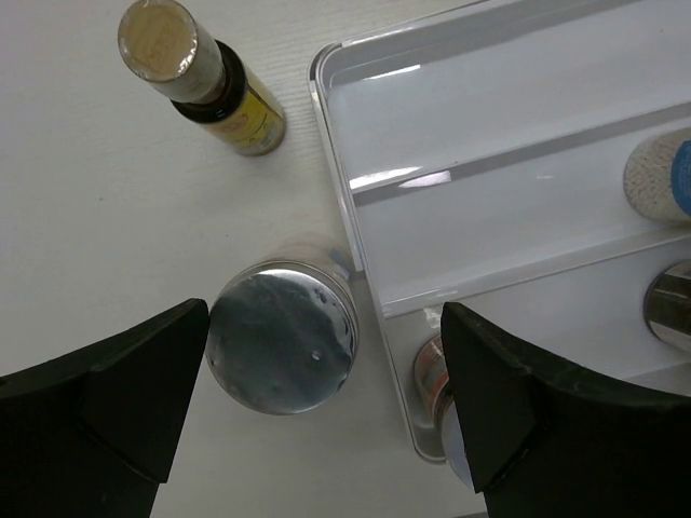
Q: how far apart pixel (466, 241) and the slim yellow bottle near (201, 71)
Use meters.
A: Roughly 0.203 m in a straight line.
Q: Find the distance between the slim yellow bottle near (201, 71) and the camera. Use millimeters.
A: 150 mm, roughly.
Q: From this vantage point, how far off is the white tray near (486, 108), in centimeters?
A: Roughly 27.8 cm from the viewpoint.
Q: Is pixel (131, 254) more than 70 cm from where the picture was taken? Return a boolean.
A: false
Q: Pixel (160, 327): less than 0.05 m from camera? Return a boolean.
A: false
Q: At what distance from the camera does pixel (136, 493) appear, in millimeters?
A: Its depth is about 100 mm.
